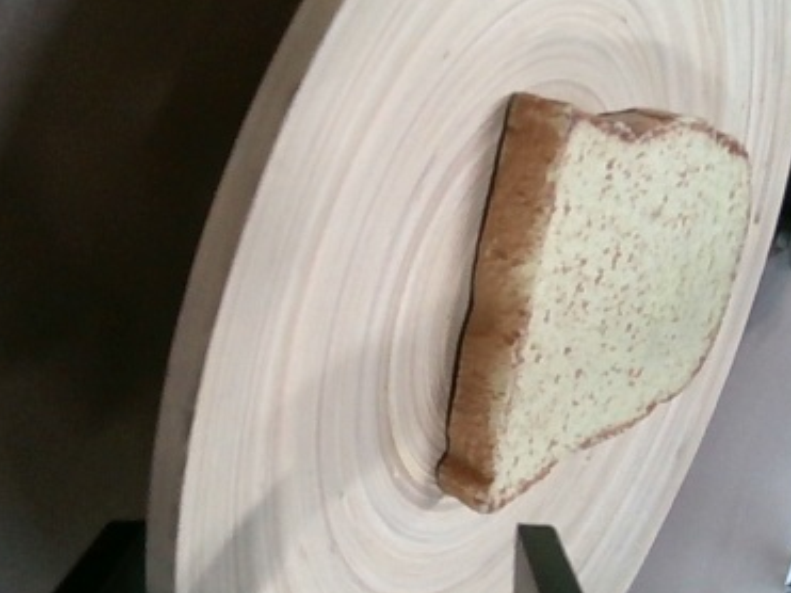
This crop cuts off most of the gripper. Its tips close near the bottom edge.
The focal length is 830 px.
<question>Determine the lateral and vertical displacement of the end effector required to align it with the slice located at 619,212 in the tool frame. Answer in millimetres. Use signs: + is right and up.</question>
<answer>[79, 74]</answer>
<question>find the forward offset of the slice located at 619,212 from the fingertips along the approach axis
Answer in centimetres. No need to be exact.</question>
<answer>8</answer>
